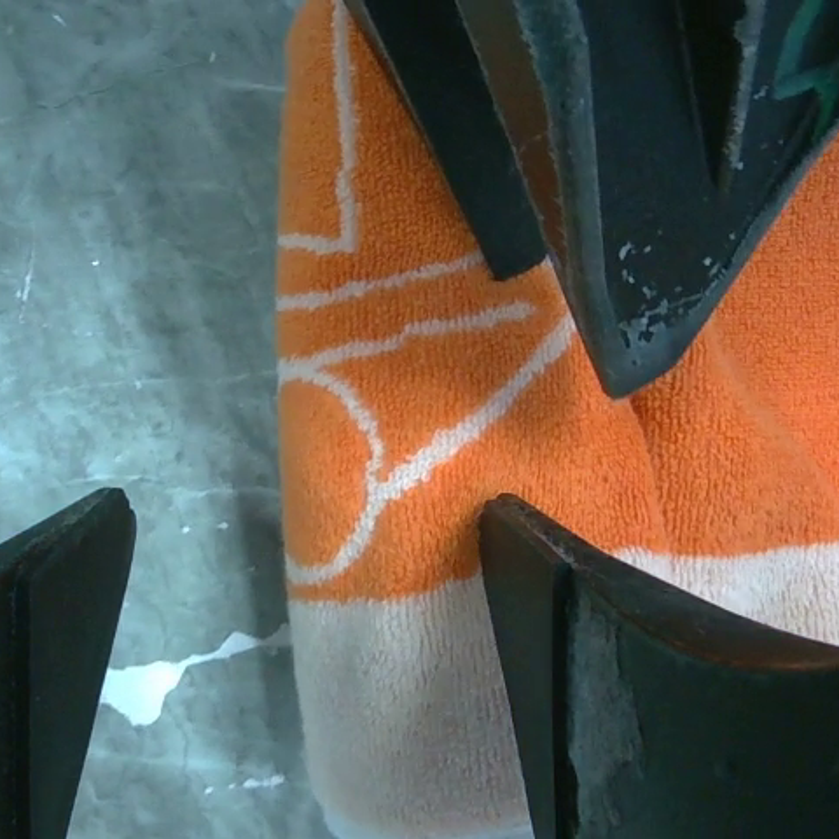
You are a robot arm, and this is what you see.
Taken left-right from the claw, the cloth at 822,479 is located 12.0 cm to the right.
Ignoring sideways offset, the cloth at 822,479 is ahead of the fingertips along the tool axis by 2.1 cm.
